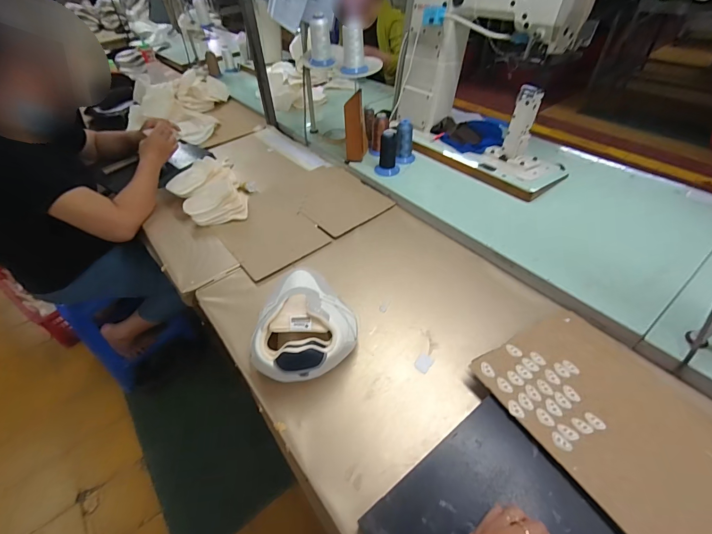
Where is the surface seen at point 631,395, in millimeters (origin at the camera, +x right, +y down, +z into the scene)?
(401, 187, 509)

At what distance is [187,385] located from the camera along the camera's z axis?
4.093ft

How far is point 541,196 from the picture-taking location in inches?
33.02

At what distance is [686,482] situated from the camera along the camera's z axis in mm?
425

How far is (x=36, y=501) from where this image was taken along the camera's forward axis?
1.171 metres

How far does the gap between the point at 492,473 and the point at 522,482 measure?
0.113 ft

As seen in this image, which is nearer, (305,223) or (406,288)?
(406,288)

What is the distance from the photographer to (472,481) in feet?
1.456

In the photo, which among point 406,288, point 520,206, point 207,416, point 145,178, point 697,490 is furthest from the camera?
point 207,416

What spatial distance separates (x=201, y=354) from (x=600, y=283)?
1238 mm

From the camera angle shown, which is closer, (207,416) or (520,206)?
(520,206)

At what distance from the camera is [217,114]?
136.9cm

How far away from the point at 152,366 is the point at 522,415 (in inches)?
51.23

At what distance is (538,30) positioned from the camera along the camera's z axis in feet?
2.477

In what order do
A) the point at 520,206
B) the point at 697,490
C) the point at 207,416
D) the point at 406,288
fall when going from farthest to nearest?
the point at 207,416
the point at 520,206
the point at 406,288
the point at 697,490

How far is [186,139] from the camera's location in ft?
3.827

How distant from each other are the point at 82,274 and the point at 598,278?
1.335 meters

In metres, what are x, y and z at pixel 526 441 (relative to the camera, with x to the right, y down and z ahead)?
(0.227, 0.233, 0.463)

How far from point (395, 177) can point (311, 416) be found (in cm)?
65.8

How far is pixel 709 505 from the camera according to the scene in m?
0.408

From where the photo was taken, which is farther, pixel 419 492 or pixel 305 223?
pixel 305 223

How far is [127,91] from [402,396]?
151.0cm

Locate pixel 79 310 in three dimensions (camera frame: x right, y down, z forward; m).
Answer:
(-0.868, 0.136, 1.079)
